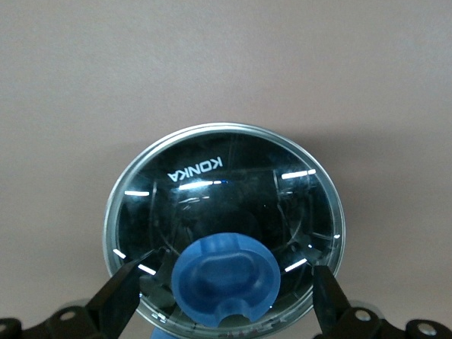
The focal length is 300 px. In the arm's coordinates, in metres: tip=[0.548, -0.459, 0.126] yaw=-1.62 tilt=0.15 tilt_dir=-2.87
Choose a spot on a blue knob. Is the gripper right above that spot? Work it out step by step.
Blue knob: pixel (224, 276)
Where the gripper would land: (227, 268)
Gap right in the image ≈ -0.003 m
Gap up in the image ≈ -0.005 m
Image right, in the arm's axes = (cos(yaw), sin(yaw)) = (cos(-1.62), sin(-1.62)) = (-0.049, -0.999)
Image up, in the arm's axes = (-sin(yaw), cos(yaw)) = (0.999, -0.049)
Move = gap right * image right + gap up * image up = -0.003 * (-0.049, -0.999) + (-0.005) * (0.999, -0.049) = (-0.005, 0.003) m
New position = tip + move = (0.548, -0.459) + (-0.005, 0.003) = (0.543, -0.456) m
Length of the move = sqrt((-0.005)^2 + 0.003^2) = 0.006 m
Lined up (within 0.02 m)? 0.006 < 0.02, so yes
